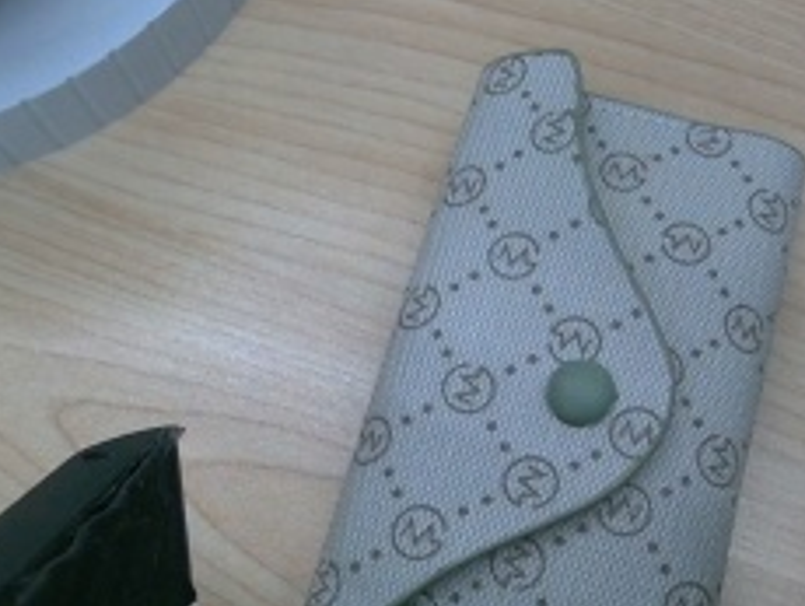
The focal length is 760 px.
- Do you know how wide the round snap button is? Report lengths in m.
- 0.01 m
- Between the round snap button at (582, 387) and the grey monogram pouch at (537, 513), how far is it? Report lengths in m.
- 0.02 m
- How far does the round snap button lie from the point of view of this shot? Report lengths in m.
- 0.12 m
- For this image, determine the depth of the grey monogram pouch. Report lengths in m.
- 0.11 m
